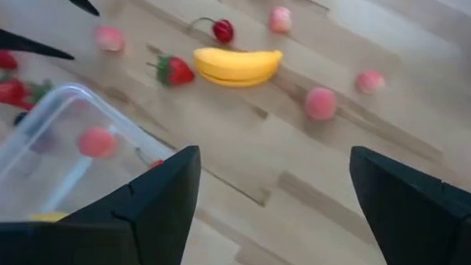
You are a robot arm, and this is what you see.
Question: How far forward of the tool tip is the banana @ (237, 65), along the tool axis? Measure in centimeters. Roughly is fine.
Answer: 20 cm

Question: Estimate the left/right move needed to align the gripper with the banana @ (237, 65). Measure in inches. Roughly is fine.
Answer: Left: 1 in

